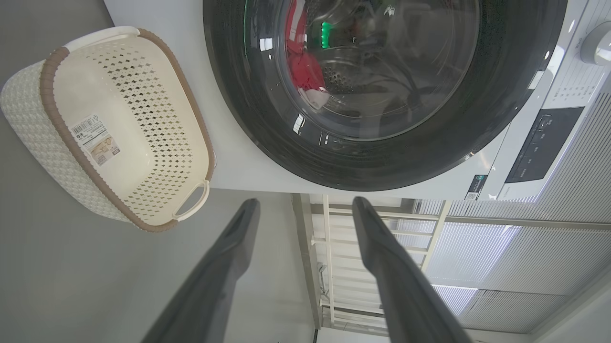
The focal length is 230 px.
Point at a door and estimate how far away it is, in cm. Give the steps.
Pixel: (229, 71)
Edge pixels: (222, 95), (533, 95)
Span in the image = 533 − 222 = 311 px
True span ≈ 48.1 cm
Distance = focal length × true span ÷ span in the image = 230 × 48.1 ÷ 311 = 35.6 cm
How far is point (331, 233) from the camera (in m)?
1.908
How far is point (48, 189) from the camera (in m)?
0.343
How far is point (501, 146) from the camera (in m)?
0.411
